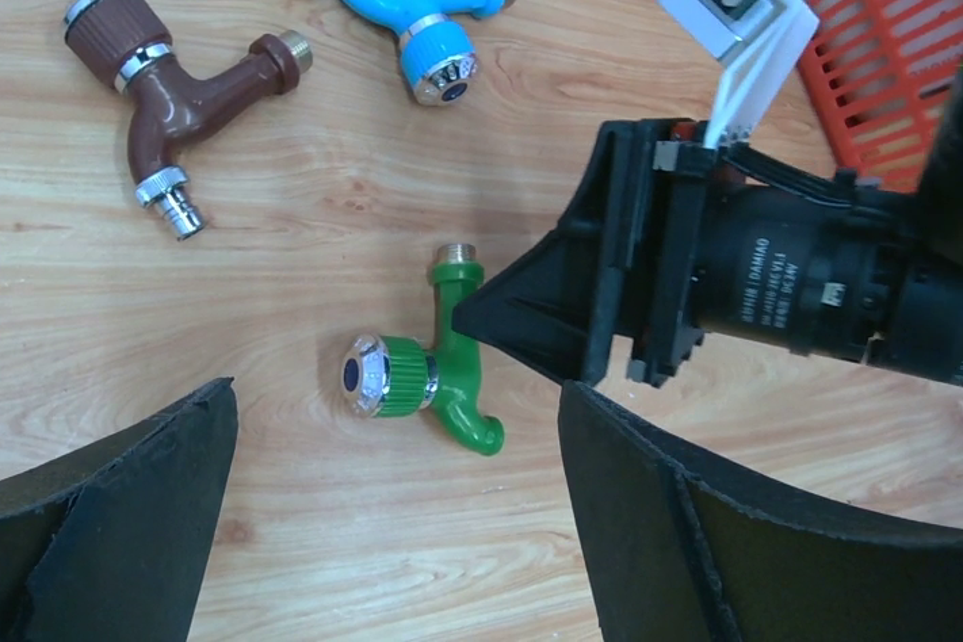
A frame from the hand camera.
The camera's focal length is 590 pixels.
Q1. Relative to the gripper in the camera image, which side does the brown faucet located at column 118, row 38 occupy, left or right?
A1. left

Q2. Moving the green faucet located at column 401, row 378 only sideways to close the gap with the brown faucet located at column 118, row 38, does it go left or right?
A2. left

